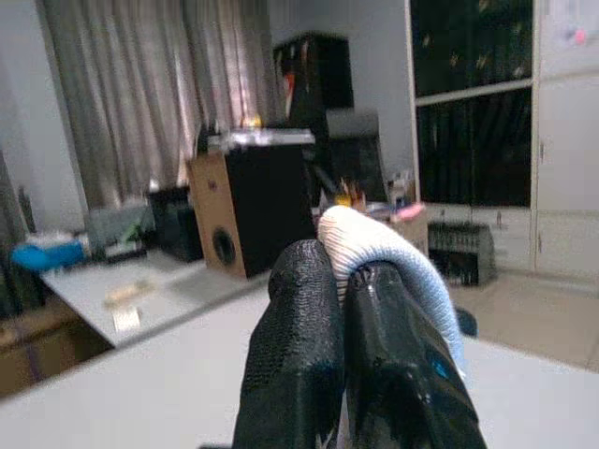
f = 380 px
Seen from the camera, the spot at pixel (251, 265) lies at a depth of 97.2 centimetres.
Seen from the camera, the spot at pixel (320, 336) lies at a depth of 6.2 centimetres.
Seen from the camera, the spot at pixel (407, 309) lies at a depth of 6.9 centimetres.
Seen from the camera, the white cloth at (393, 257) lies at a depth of 8.2 centimetres.
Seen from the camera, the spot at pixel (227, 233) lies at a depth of 97.8 centimetres.
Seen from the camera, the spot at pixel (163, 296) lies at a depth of 94.9 centimetres.
